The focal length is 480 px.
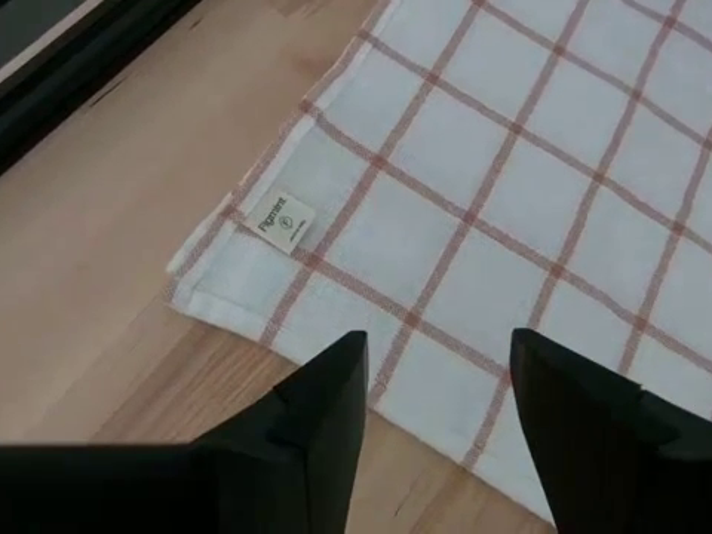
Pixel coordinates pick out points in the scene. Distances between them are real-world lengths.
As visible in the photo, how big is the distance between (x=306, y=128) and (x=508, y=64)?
0.431 ft

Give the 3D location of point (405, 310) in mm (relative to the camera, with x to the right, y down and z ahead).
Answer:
(26, 23, 251)

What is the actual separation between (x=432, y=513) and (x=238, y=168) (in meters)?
0.204

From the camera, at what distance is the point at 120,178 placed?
263mm

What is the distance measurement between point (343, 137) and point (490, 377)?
154 mm

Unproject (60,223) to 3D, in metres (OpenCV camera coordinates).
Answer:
(-0.149, -0.022, 0.257)

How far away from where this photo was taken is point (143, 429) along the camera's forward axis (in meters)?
0.237

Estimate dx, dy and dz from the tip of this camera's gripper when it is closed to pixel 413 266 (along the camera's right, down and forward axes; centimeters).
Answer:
(1.0, -2.1, 14.9)

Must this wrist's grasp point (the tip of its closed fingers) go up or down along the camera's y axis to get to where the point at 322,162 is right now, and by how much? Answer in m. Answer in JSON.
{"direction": "up", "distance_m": 0.078}

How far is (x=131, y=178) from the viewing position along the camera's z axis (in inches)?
10.37

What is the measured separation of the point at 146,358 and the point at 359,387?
18.5 cm

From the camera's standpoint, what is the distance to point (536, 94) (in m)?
0.286

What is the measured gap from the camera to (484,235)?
26.2 centimetres

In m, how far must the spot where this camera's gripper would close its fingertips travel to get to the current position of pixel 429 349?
0.142

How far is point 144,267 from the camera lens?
0.828 feet

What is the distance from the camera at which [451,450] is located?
23.5 cm

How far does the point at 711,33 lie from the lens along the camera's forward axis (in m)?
0.304

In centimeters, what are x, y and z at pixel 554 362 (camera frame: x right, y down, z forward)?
(3.6, 1.7, 8.3)

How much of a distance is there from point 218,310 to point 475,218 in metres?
0.145

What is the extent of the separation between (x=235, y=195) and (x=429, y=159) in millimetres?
109

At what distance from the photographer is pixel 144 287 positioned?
250 millimetres

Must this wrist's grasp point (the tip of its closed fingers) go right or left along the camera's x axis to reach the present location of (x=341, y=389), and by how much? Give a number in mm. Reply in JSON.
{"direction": "left", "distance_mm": 23}
